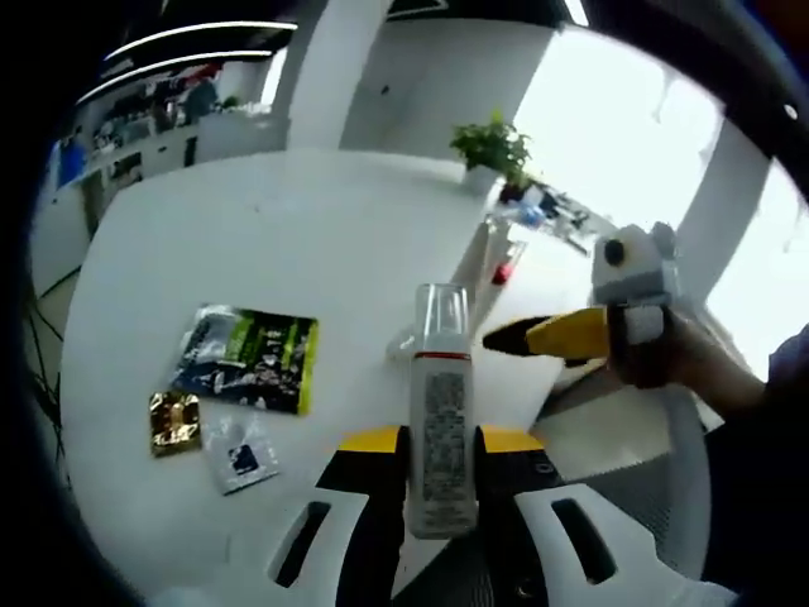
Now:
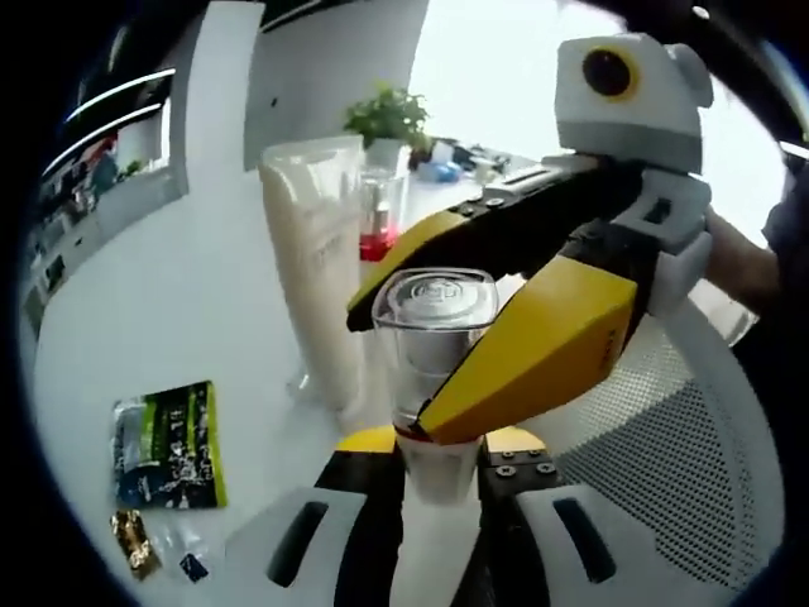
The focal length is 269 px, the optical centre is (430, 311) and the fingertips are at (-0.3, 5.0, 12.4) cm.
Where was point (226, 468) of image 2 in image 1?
[315, 388]
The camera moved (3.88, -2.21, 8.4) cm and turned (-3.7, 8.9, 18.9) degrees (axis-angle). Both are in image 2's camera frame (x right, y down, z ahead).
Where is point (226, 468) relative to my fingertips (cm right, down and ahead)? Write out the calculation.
Match in image 1: (315, 388)
Lens distortion: too large to triangulate
Depth by eye ≈ 13.0 cm
Right of the camera ≈ -15.2 cm
Down from the camera ≈ 11.7 cm
From the fingertips = (right, down, depth) − fingertips = (-15.2, 11.7, 13.0) − (-0.3, 5.0, 12.4) = (-14.9, 6.7, 0.6) cm
Between the fingers? no
